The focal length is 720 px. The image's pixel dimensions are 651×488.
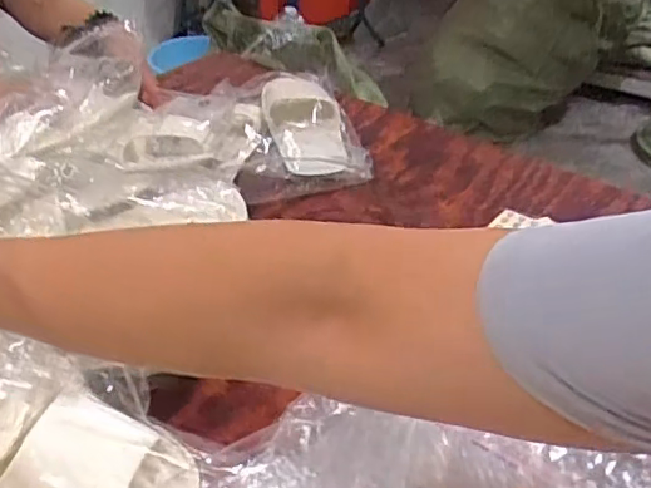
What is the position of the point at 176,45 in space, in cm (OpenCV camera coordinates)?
(-44.4, -59.0, 211.1)

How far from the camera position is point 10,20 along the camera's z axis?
118.7 centimetres

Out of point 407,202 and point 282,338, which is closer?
point 282,338

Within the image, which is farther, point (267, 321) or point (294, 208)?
point (294, 208)

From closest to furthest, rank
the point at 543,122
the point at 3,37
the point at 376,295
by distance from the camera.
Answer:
the point at 376,295 → the point at 3,37 → the point at 543,122

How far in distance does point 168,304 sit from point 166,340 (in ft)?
0.068

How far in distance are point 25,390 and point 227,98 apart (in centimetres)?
60.4

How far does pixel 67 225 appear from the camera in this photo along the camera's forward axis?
58.0 centimetres

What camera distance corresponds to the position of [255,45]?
1412 mm

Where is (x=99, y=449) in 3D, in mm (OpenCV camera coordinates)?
(-151, 137, 479)

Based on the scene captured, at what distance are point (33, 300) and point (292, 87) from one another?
65.8 centimetres

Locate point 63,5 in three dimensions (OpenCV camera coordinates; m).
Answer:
(-0.424, -0.385, 1.140)

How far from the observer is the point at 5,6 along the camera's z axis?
1.169 meters

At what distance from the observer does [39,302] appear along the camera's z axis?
382mm

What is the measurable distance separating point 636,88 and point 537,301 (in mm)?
2465

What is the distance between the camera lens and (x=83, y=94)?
0.835m

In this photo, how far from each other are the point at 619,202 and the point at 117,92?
0.589 metres

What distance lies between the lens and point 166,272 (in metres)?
0.372

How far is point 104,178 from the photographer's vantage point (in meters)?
0.603

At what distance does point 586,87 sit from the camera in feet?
7.768

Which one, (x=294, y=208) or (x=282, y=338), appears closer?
(x=282, y=338)

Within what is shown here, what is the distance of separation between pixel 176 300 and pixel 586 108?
2.300 metres

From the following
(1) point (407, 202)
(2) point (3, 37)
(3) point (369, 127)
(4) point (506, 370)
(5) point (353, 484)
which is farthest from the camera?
(2) point (3, 37)
